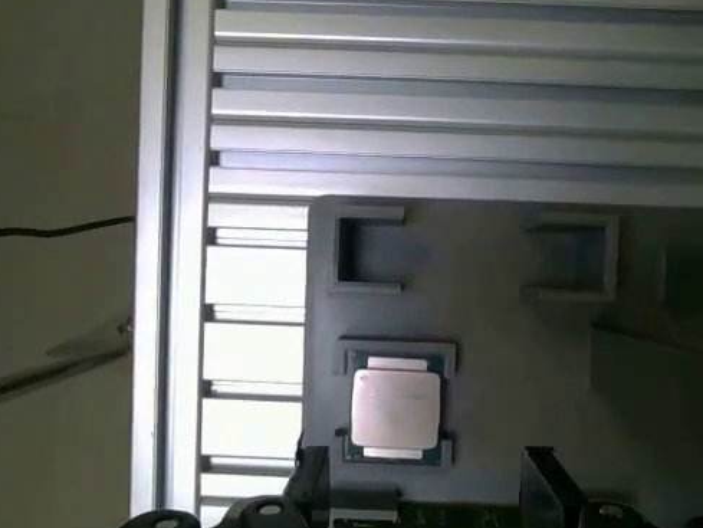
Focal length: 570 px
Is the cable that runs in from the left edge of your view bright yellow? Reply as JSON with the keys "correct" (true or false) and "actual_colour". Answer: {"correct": false, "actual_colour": "black"}
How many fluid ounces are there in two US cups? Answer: Two US cups equal 16 US fluid ounces.
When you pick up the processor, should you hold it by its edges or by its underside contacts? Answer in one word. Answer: Edges
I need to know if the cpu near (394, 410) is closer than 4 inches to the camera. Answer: Nope.
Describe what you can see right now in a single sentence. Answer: I'm looking down at a square processor chip with a silvery metal lid, held in a dark grey fixture plate on a slatted metal surface, with black gripper parts at the bottom of the view.
